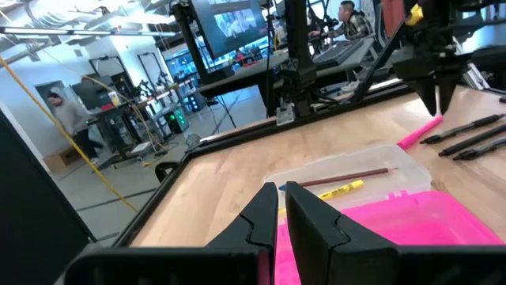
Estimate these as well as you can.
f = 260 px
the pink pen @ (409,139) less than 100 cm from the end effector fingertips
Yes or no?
Yes

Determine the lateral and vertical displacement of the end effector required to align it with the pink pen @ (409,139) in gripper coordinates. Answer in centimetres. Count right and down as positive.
25.8, 8.7

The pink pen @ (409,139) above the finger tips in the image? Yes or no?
Yes

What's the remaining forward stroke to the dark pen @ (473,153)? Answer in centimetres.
23.4

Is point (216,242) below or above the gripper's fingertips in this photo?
Below

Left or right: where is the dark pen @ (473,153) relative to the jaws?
right

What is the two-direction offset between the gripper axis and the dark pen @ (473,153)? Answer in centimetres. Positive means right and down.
29.5, 7.8

